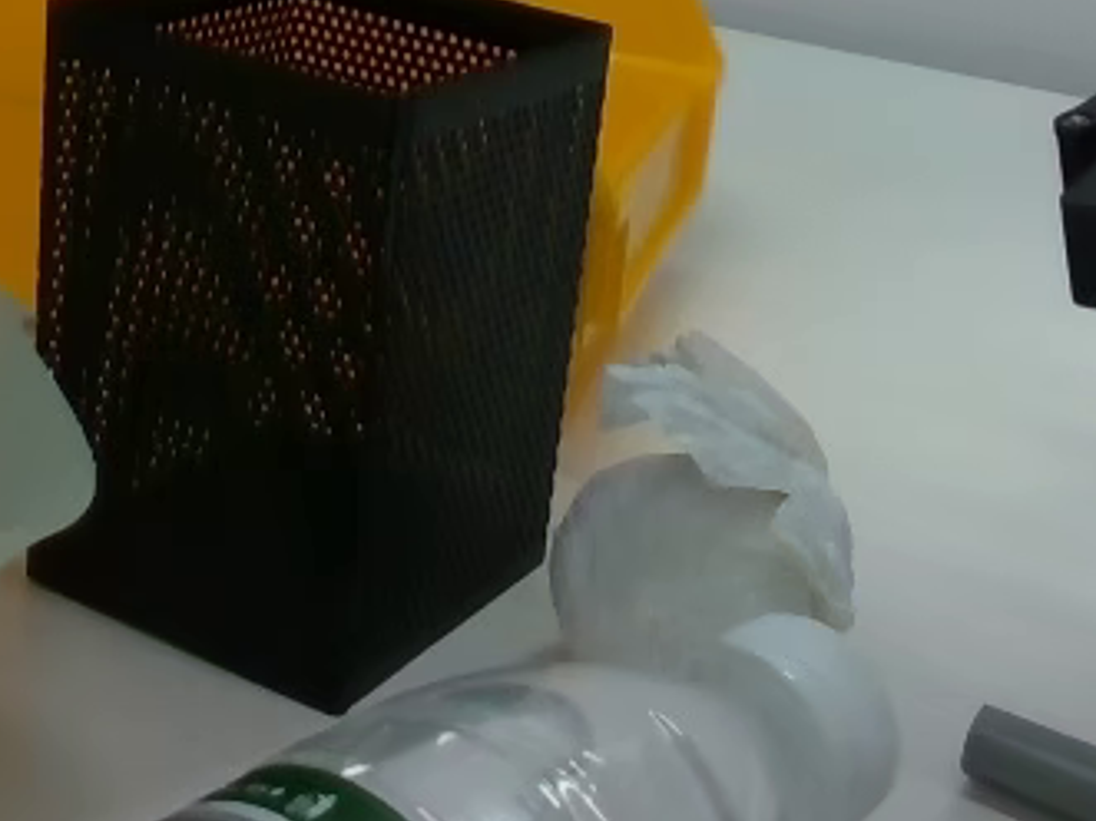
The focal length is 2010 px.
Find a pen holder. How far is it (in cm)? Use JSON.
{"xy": [319, 163], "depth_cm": 30.4}
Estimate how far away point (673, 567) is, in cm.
33.4
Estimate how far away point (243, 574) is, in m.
0.336
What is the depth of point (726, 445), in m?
0.327
